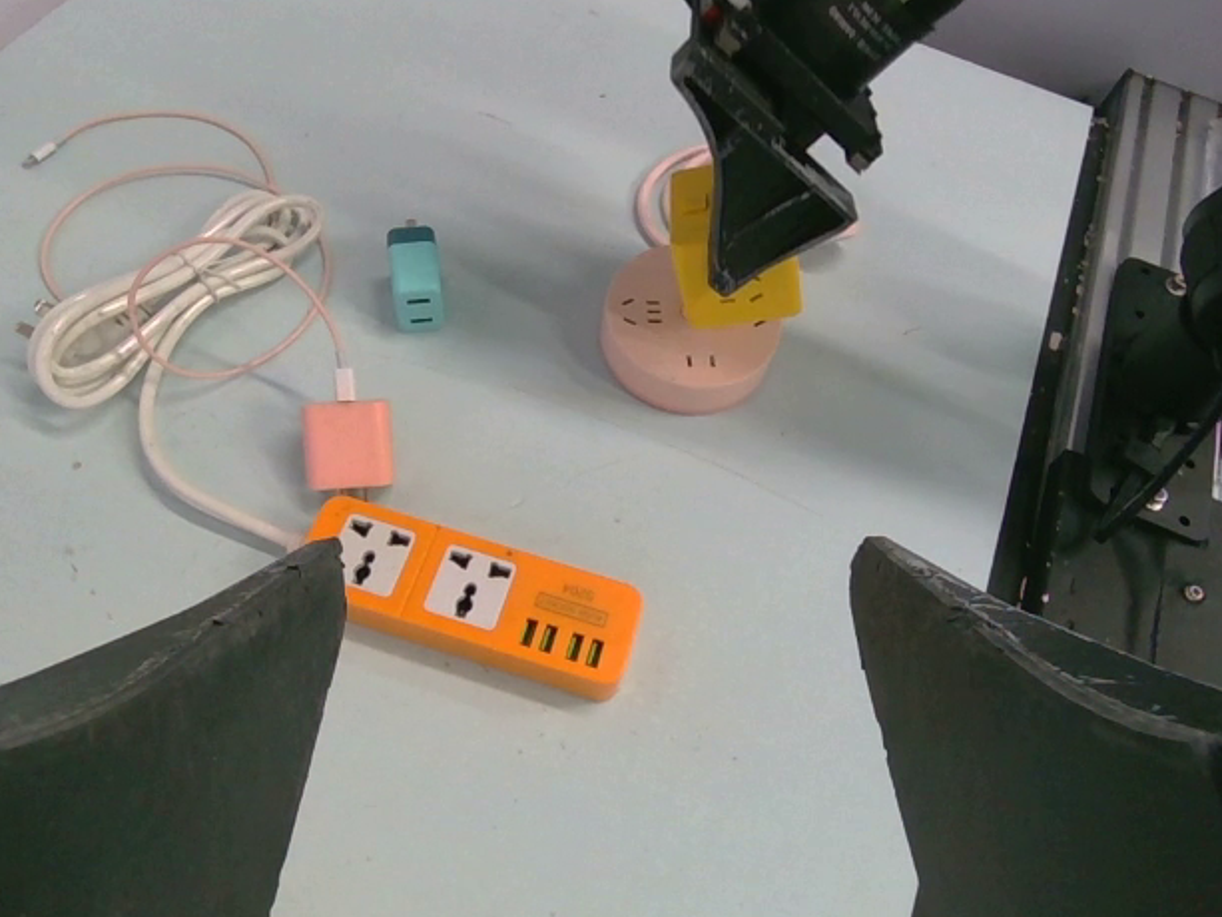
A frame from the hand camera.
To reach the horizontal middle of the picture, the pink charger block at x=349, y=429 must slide right.
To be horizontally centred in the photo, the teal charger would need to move right.
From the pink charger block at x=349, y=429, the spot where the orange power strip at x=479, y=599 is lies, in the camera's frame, 6.7 centimetres right, 7.8 centimetres down and 2.6 centimetres back.
